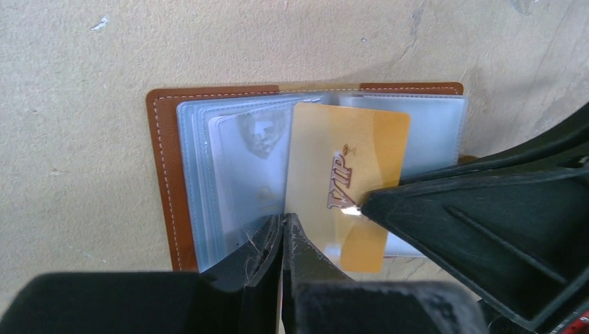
<question>Identify whether the brown leather at (164, 99) is left or right of the gripper in the image. Use a full sentence.</question>
<answer>To bring the tool in line with the brown leather at (164, 99), nudge it left.</answer>
<question>Is the gold card on the gripper's line, within 20 mm?</question>
<answer>no</answer>
<question>What distance is the gold card from the camera at? Use a full sentence.</question>
<answer>The estimated depth of the gold card from the camera is 138 mm.</answer>
